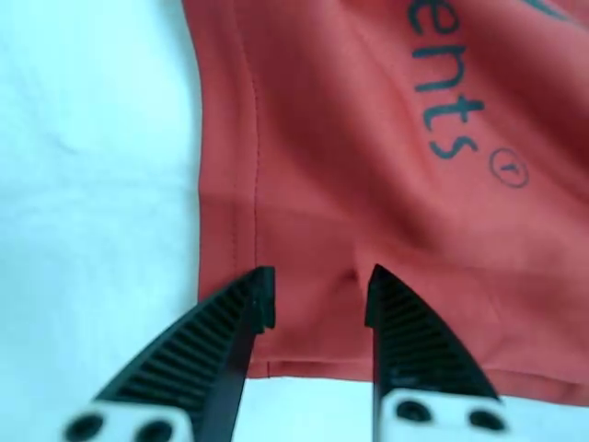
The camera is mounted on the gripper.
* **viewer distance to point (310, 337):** 14.2 cm.
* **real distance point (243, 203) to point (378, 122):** 4.8 cm.
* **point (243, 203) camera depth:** 13.2 cm.
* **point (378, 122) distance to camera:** 12.4 cm.
